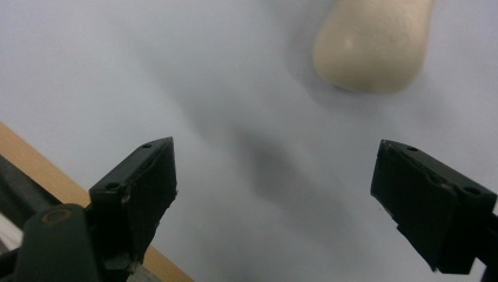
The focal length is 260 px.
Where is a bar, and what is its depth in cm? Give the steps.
Position in the image: (371, 45)
Edges: (313, 47), (425, 47)
Size in the image = 425 - 313 = 112 px
Real size ≈ 4.8 cm
Depth = focal length · real size / size in the image = 260 · 4.8 / 112 = 11.1 cm
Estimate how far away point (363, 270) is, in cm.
16.9
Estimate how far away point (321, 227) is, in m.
0.161
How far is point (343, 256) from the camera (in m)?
0.166
